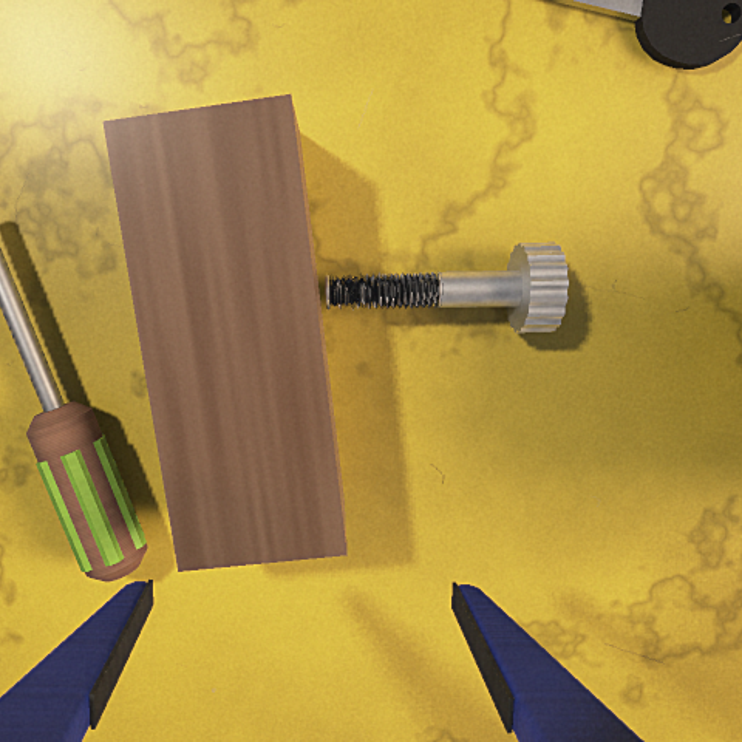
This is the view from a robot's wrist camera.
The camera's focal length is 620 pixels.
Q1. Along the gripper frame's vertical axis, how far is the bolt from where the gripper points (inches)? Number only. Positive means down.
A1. -1.8

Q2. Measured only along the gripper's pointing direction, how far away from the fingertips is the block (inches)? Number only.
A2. 1.1

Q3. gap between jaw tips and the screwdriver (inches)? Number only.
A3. 2.8

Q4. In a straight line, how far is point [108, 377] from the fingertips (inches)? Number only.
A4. 3.2

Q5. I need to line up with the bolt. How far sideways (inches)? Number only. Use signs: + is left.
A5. -1.8

